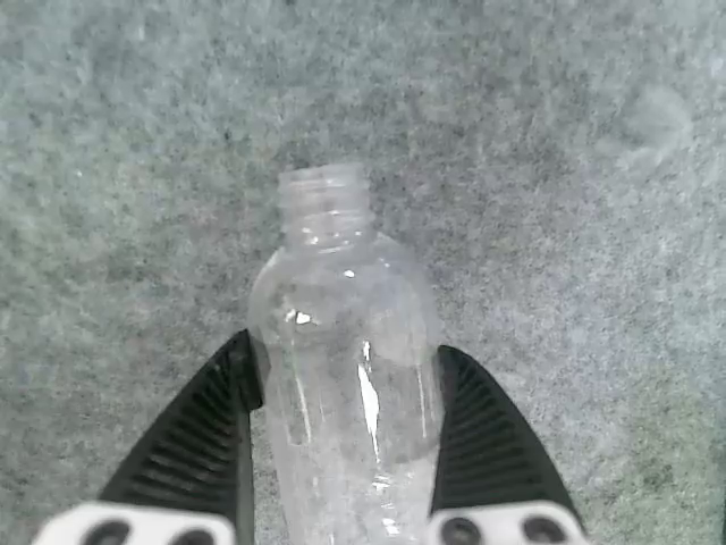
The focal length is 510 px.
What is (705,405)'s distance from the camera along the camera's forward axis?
189 mm

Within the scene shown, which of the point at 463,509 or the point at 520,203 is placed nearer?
the point at 463,509

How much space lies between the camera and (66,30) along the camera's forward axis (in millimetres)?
124

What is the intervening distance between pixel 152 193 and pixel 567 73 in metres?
0.123

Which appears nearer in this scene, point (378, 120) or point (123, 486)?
point (123, 486)

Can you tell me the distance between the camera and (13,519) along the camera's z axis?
0.148 metres

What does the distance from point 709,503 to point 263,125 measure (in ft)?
0.711

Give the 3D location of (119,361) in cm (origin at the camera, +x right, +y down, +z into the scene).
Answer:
(-7.1, 2.5, 14.4)

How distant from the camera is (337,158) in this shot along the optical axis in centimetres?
14.4

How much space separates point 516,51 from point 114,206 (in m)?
0.119

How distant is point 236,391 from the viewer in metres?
0.108

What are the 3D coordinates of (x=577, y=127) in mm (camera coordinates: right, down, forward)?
(62, -44, 156)

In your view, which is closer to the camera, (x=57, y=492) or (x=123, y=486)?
(x=123, y=486)

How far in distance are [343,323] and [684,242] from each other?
0.120 metres

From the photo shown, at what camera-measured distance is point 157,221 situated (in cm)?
13.8

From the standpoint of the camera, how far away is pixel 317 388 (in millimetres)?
138

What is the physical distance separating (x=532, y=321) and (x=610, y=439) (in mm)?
57

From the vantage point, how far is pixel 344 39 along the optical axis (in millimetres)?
137

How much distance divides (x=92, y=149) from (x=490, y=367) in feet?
0.434

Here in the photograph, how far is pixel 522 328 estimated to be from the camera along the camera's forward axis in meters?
0.167

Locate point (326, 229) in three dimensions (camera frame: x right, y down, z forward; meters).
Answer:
(-0.013, -0.011, 0.136)
